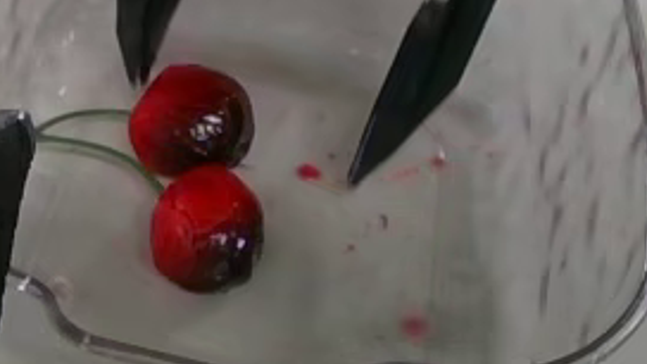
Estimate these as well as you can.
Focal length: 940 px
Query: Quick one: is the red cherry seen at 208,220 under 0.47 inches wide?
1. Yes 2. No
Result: 2. No
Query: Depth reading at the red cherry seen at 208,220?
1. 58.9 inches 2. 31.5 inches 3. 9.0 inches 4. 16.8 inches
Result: 3. 9.0 inches
